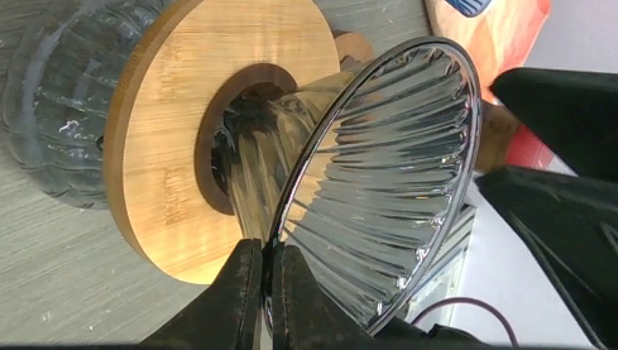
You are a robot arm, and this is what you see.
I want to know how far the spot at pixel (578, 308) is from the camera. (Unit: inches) Looks like 7.7 inches.
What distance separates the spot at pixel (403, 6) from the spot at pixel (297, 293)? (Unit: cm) Straight line: 43.8 centimetres.
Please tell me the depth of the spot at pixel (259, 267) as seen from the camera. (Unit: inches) It's about 4.7 inches away.
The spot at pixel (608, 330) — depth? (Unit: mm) 195 millimetres from the camera.
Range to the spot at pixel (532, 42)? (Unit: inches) It's 26.2 inches away.
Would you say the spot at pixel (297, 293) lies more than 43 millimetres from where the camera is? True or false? True.
